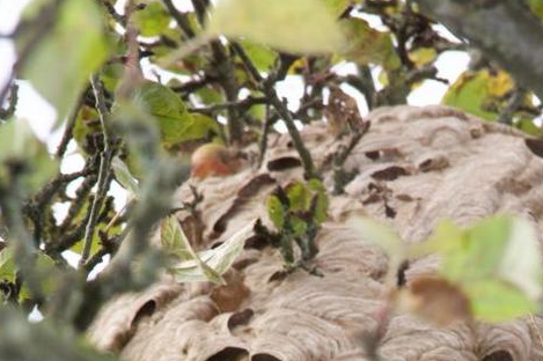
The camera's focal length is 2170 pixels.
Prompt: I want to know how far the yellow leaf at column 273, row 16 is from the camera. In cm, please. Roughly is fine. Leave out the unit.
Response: 90

